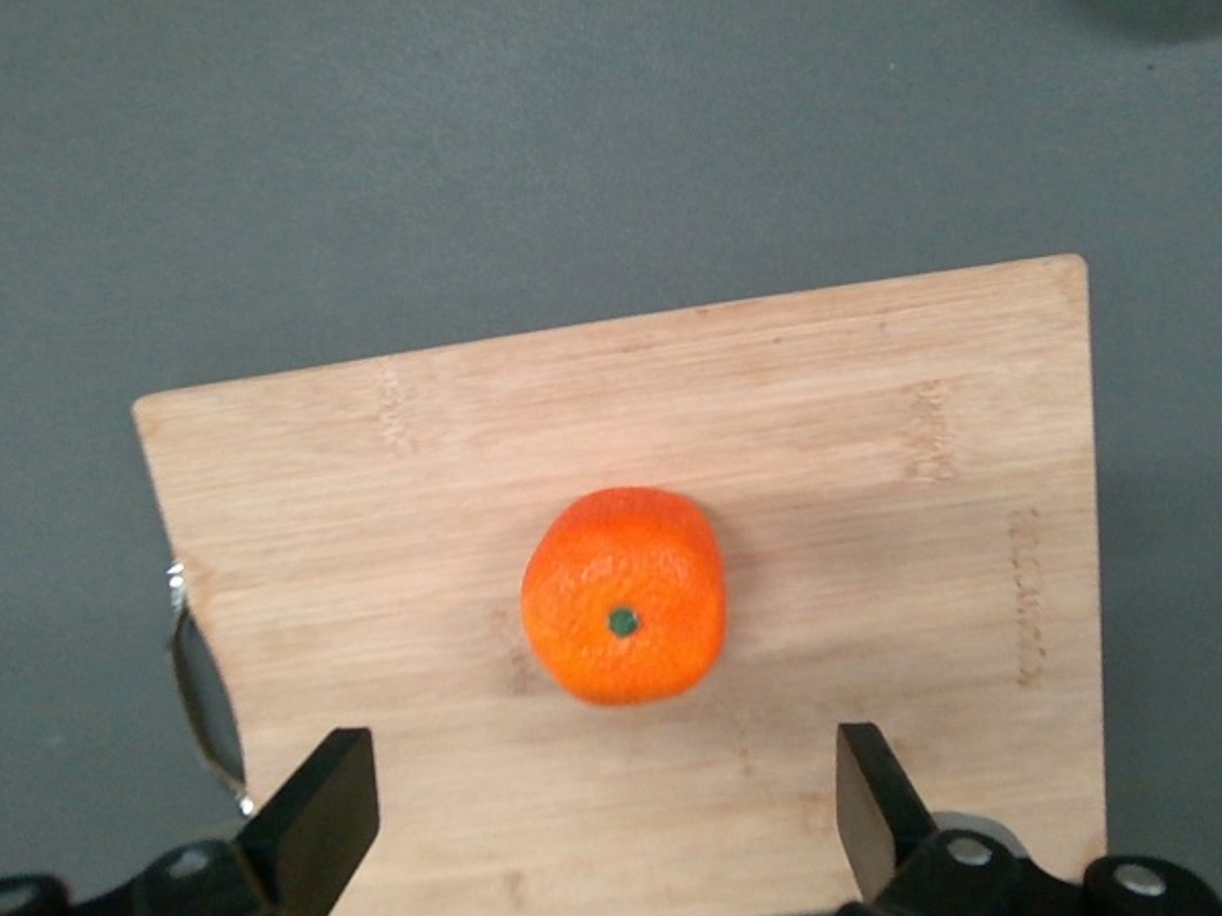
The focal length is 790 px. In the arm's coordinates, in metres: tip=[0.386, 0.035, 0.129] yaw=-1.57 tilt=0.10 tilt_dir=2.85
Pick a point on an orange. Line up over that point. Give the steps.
Orange: pixel (623, 582)
Where the gripper would land: (630, 648)
Gap right in the image ≈ -0.002 m
Gap up in the image ≈ 0.019 m
Image right, in the arm's axes = (cos(yaw), sin(yaw)) = (cos(-1.57), sin(-1.57)) = (0.001, -1.000)
Image up, in the arm's axes = (-sin(yaw), cos(yaw)) = (1.000, 0.001)
Move = gap right × image right + gap up × image up = -0.002 × (0.001, -1.000) + 0.019 × (1.000, 0.001) = (0.019, 0.002) m
Target = tip + move = (0.386, 0.035) + (0.019, 0.002) = (0.405, 0.037) m
Length of the move = √(0.019² + 0.002²) = 0.019 m
Lined up before moving (within 0.02 m)? 0.019 < 0.02, so yes
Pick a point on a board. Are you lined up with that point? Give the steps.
Board: pixel (878, 439)
Where the gripper would land: (630, 648)
Gap right in the image ≈ 0.084 m
Gap up in the image ≈ 0.053 m
Image right, in the arm's axes = (cos(yaw), sin(yaw)) = (cos(-1.57), sin(-1.57)) = (0.001, -1.000)
Image up, in the arm's axes = (-sin(yaw), cos(yaw)) = (1.000, 0.001)
Move = gap right × image right + gap up × image up = 0.084 × (0.001, -1.000) + 0.053 × (1.000, 0.001) = (0.053, -0.084) m
Target = tip + move = (0.386, 0.035) + (0.053, -0.084) = (0.439, -0.049) m
Length of the move = √(0.053² + (-0.084)²) = 0.099 m
Lined up (within 0.02 m)? 0.099 ≥ 0.02, so no
